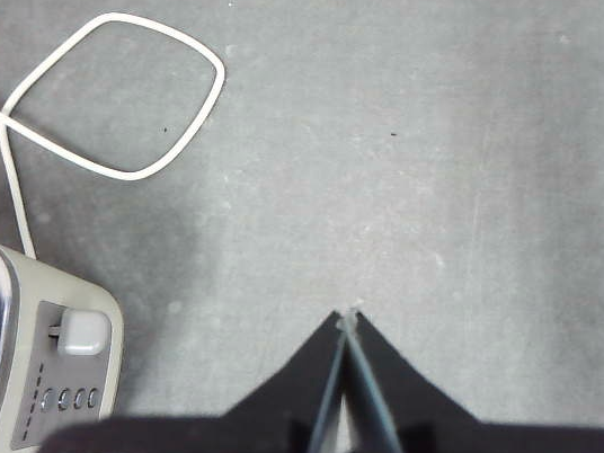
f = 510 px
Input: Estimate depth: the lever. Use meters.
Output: 0.310 m
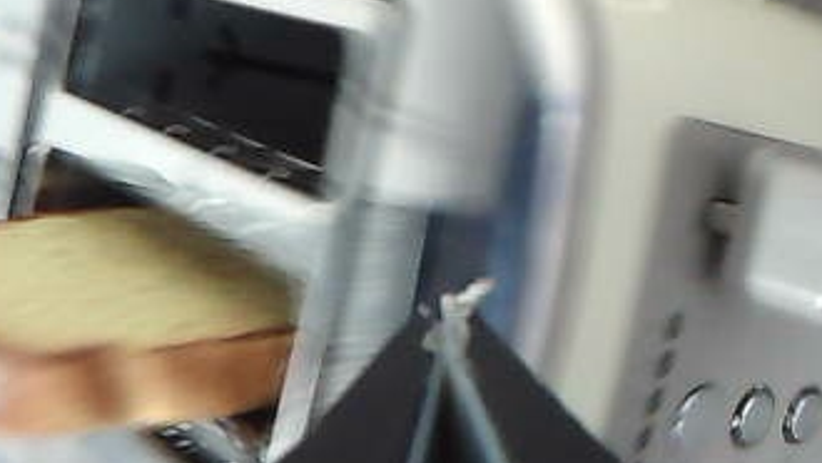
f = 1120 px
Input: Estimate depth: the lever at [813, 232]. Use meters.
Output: 0.199 m
